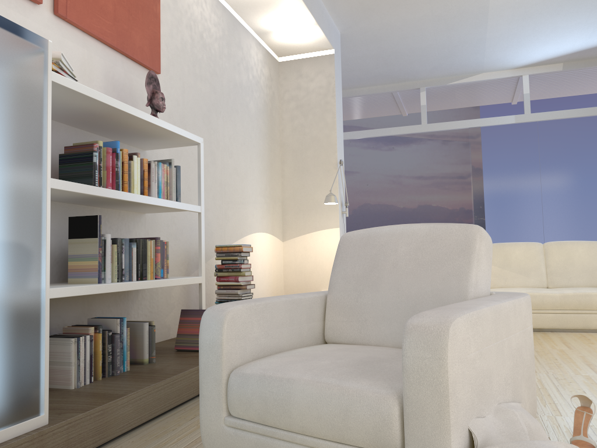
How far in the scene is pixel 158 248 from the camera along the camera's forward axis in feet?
9.92

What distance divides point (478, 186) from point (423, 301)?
667 cm

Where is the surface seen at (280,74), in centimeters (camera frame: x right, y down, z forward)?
(-23, -184, 640)

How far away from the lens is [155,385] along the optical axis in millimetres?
2410

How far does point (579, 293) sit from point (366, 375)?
4.02 m

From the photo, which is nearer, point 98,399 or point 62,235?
point 98,399

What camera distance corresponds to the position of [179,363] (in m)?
2.88

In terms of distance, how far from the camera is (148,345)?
292 cm

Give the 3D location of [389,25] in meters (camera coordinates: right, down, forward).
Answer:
(1.12, -2.45, 6.38)

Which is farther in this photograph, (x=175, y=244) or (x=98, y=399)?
(x=175, y=244)

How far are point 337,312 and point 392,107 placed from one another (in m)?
8.03

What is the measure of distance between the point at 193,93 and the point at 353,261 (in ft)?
8.96

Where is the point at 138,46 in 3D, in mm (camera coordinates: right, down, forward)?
(-1097, -1217, 3545)

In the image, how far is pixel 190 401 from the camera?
8.89ft

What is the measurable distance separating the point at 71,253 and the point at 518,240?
6.90 metres

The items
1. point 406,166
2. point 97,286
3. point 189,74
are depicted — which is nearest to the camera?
point 97,286

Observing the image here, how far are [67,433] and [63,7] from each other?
2260 millimetres

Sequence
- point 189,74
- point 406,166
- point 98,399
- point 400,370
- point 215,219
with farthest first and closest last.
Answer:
point 406,166, point 215,219, point 189,74, point 98,399, point 400,370

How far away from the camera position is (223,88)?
4.87m

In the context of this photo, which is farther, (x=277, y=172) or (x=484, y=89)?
(x=484, y=89)

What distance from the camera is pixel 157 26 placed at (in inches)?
149

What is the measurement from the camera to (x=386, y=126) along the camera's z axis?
14.4 meters

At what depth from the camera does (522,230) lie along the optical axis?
7841 millimetres
